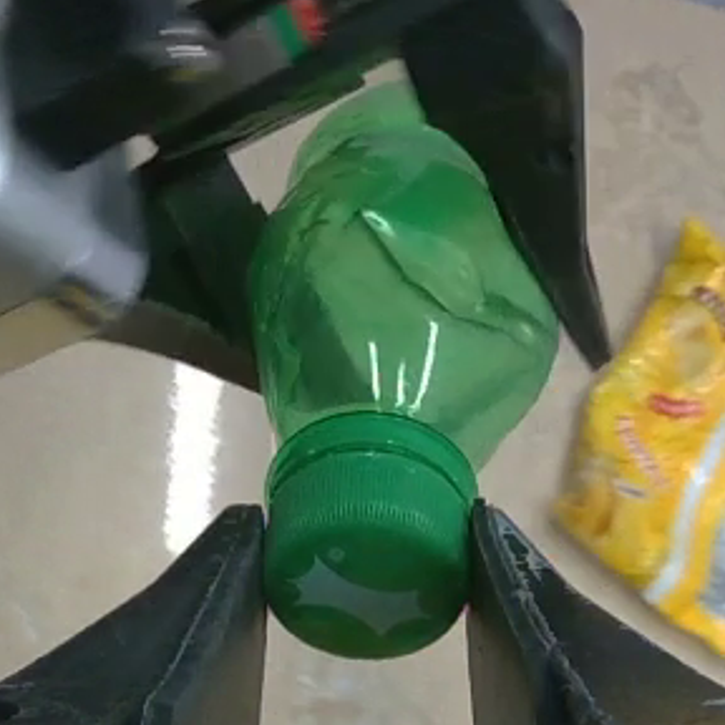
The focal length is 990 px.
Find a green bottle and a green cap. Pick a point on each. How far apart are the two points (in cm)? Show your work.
Green bottle: pixel (404, 323), depth ~ 16.8 cm
Green cap: pixel (371, 492), depth ~ 13.3 cm
Offset across the image ~ 2.6 cm
Depth offset = 16.8 - 13.3 = 3.5 cm
Distance = sqrt(offset across the image**2 + depth offset**2) = sqrt(2.6**2 + 3.5**2) = 4.4 cm
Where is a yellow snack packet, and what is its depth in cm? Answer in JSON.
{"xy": [718, 419], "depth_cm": 59.0}
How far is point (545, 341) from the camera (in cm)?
18.6
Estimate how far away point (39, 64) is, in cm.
8.7
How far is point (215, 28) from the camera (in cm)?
13.9
